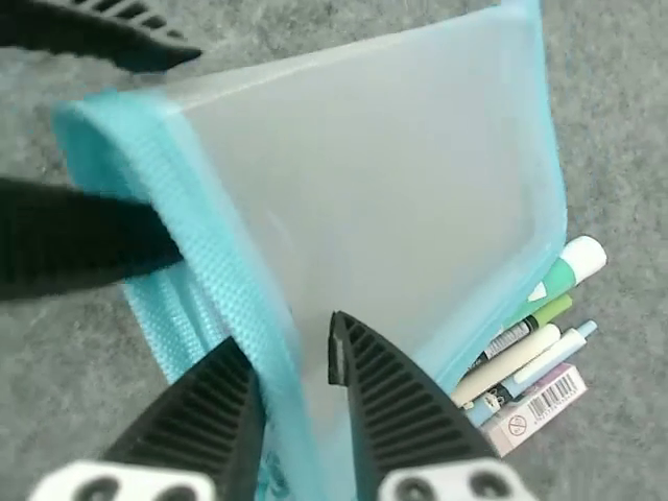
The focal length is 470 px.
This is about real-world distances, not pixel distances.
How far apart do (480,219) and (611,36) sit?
14.7 centimetres

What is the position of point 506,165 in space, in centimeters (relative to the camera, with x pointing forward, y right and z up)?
(24.0, 8.3, 4.4)

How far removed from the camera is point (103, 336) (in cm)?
19.8

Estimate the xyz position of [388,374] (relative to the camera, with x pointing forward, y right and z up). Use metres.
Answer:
(0.107, 0.010, -0.028)

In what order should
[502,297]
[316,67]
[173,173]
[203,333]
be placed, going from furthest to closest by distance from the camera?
[502,297] → [316,67] → [203,333] → [173,173]

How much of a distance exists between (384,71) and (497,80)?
69 mm

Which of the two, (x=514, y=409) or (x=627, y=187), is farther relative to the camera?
(x=627, y=187)

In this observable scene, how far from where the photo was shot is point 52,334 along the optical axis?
19.4 centimetres

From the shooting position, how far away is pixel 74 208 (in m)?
0.11

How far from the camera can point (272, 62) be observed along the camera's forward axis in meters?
0.20

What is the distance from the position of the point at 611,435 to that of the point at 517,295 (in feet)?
0.35

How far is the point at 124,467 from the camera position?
0.242 feet

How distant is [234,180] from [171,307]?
0.05 meters

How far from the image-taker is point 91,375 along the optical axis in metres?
0.20

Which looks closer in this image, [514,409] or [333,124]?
[333,124]

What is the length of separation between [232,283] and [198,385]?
2.8 cm

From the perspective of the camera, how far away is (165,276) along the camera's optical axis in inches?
5.57

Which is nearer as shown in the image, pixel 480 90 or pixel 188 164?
pixel 188 164

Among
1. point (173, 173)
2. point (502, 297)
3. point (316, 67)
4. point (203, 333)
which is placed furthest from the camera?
point (502, 297)

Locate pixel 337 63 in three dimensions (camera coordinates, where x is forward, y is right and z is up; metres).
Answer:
(0.194, -0.003, 0.077)

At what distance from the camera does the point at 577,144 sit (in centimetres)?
26.4

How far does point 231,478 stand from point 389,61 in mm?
181

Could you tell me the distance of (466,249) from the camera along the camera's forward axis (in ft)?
0.74
